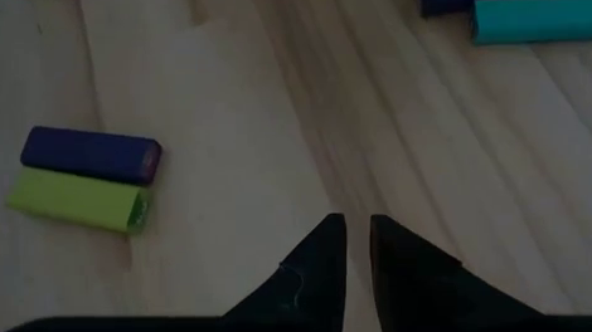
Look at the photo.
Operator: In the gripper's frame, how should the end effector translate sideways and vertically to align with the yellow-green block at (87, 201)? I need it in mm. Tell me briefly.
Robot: Shift 135 millimetres to the left and 40 millimetres down.
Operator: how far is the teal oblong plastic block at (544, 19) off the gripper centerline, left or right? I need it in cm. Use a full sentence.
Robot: Lining my fingers up with the teal oblong plastic block at (544, 19) takes a sideways move of 11.6 centimetres to the right.
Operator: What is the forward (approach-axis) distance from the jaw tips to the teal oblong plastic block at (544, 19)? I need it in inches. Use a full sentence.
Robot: Looking down the gripper's axis, the fingertips are behind the teal oblong plastic block at (544, 19) by 5.8 inches.
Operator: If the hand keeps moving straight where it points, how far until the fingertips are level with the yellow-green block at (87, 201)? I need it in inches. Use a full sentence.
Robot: The axial distance from the jaws to the yellow-green block at (87, 201) is 3.9 inches.
